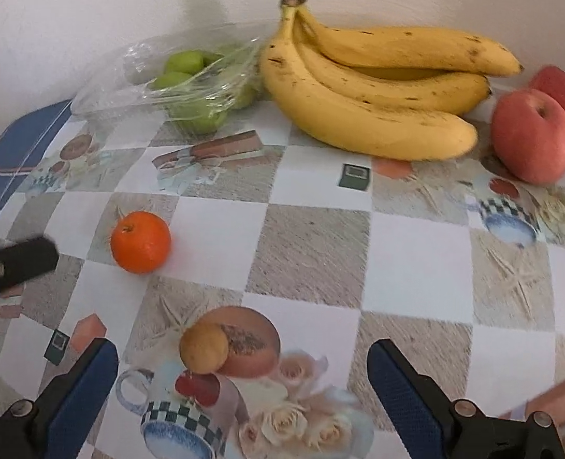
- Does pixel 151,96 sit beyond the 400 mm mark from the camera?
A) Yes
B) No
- B)
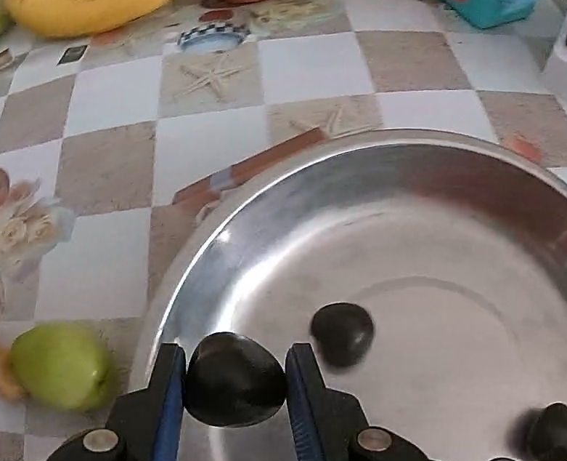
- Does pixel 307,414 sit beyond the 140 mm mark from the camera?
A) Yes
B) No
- B)
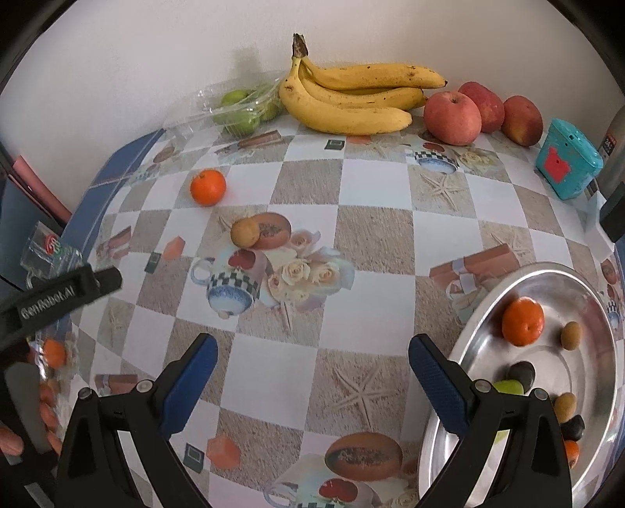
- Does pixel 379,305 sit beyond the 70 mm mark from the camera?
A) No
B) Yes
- B)
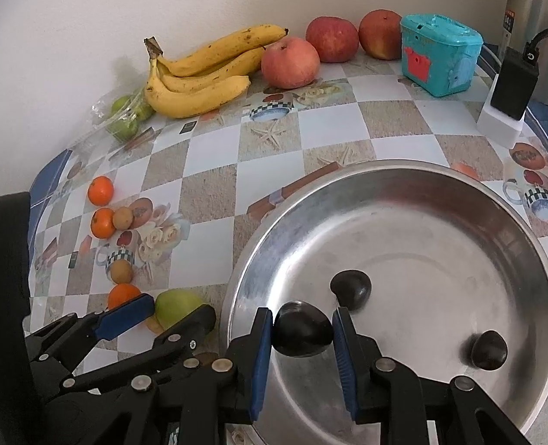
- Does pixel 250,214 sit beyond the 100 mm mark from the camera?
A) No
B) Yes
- B)
